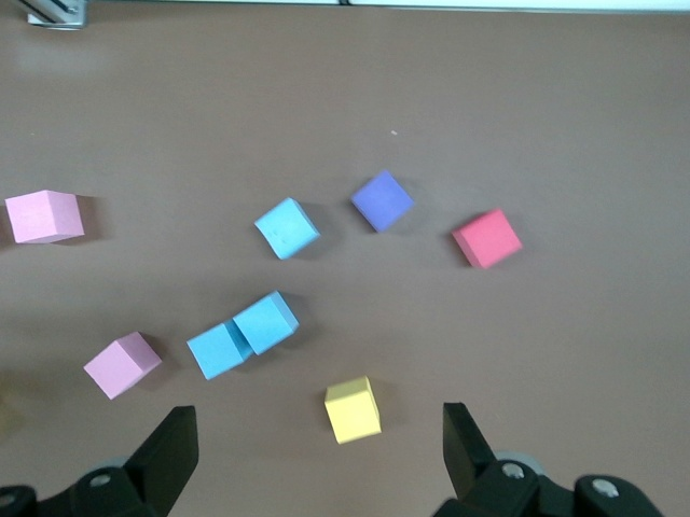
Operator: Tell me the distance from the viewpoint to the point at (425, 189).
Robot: 607 mm
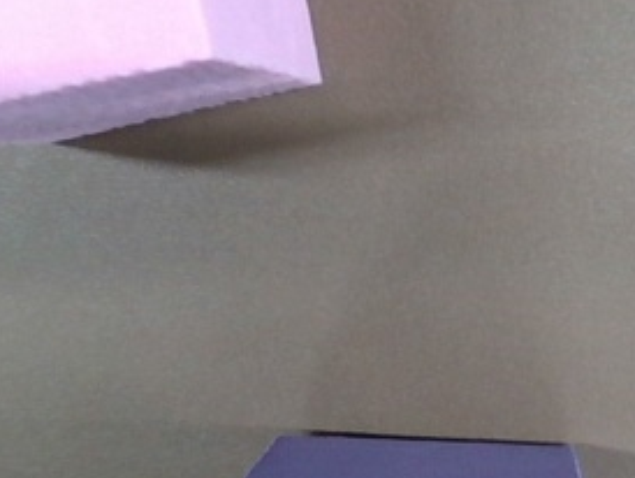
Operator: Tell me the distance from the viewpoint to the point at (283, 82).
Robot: 162 mm
